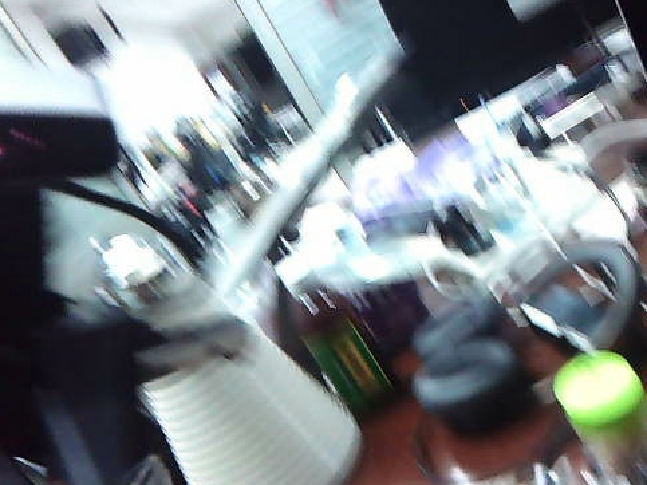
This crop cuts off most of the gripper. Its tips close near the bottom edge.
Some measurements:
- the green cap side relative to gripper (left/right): right
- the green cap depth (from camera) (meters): 0.38
